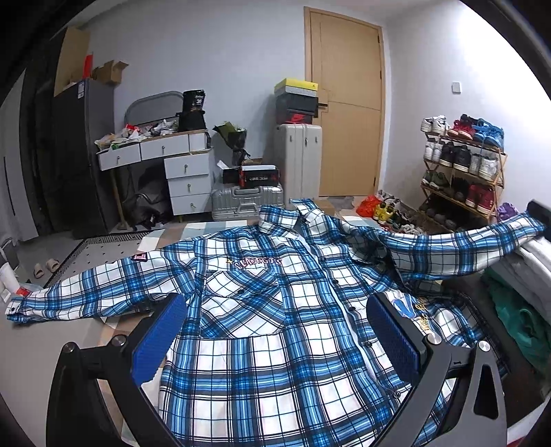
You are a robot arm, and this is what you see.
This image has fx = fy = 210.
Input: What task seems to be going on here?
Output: Spreading out or folding a plaid shirt
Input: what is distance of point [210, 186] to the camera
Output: 5.0 feet
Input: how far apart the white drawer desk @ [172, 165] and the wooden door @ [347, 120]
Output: 5.3 feet
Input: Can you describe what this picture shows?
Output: A blue, black and white plaid shirt is spread out in front of the gripper in a room with a white desk, a tall wooden door, a suitcase and a rack full of shoes.
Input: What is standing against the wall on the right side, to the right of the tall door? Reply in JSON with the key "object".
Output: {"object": "shoe rack"}
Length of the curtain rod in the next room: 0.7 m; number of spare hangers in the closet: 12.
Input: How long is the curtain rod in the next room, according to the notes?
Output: 0.7 m
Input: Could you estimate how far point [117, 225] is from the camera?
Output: 4.9 feet
